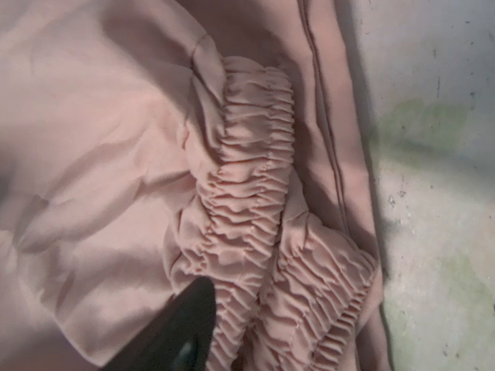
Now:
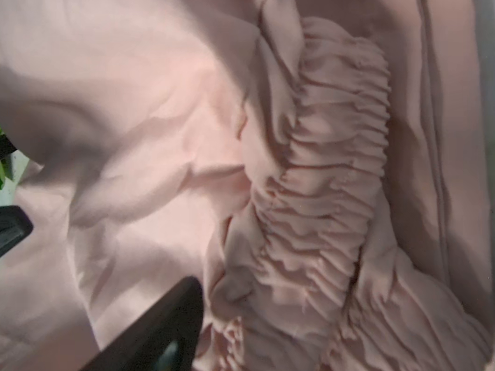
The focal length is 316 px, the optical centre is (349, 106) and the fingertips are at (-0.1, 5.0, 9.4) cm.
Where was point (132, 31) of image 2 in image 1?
[92, 81]
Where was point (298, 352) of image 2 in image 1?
[242, 293]
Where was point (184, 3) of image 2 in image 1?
[136, 58]
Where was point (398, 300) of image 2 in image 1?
[310, 246]
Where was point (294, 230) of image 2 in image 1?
[232, 209]
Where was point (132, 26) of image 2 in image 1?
[93, 77]
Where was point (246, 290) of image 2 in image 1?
[198, 262]
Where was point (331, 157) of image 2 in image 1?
[253, 153]
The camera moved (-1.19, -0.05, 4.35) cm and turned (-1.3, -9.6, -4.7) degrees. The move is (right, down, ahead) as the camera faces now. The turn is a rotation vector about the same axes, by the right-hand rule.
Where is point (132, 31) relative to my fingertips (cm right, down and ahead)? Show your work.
Same point in image 1: (92, 81)
Lens distortion: small
Corrected for the turn = (92, 81) rotated by (1.3, 9.6, 4.7) degrees = (172, 60)
Parallax in x = 172 - 132 = 40 px
Pixels from centre = 172 - 349 = -177 px
Depth = (focal length · move right - pixels from centre · move ahead) / parallax = (316 · (-1.19) - (-177) · 4.35) / 40 = (-376.04 - (-769.95)) / 40 = 393.91 / 40 = 9.8 cm
Right of the camera = (x - centre x) · depth / focal length = (132 - 349) · 9.8 / 316 = -6.7 cm
Down from the camera = (y - centre y) · depth / focal length = (31 - 106) · 9.8 / 316 = -2.3 cm
Offset = (right, down, depth) - fingertips = (-6.7, -2.3, 9.8) - (-0.1, 5.0, 9.4) = (-6.6, -7.3, 0.4) cm
Is that point where the fingertips would close? no
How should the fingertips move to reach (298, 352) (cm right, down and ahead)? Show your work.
Same point in image 1: (242, 293)
Lens distortion: small
Corrected for the turn = (242, 293) rotated by (1.3, 9.6, 4.7) degrees = (286, 269)
Parallax in y = 269 - 352 = -83 px
Pixels from centre = 269 - 106 = 163 px
Depth = (focal length · move down - pixels from centre · move ahead) / parallax = (316 · (-0.05) - 163 · 4.35) / (-83) = (-15.8 - 709.05) / (-83) = -724.85 / (-83) = 8.7 cm
Right of the camera ≈ -1.4 cm
Down from the camera ≈ 6.4 cm
Offset = (right, down, depth) - fingertips = (-1.4, 6.4, 8.7) - (-0.1, 5.0, 9.4) = (-1.3, 1.4, -0.7) cm
Is that point where the fingertips would close? yes
